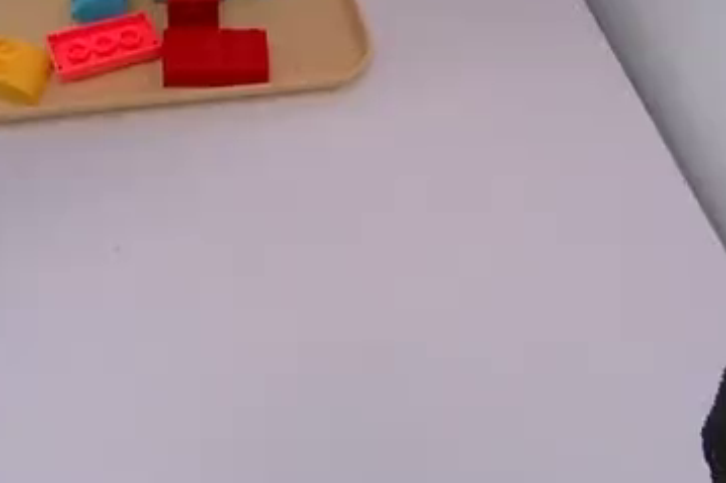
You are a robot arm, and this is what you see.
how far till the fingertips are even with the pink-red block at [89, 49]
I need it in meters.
Approximately 0.382 m

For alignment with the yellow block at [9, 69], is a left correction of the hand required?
Yep

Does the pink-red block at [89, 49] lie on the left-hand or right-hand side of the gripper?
Left

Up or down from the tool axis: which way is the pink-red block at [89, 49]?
Down

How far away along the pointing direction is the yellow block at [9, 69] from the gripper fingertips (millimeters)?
Approximately 351 mm

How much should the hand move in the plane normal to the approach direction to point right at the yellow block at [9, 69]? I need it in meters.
Left 0.188 m and down 0.097 m

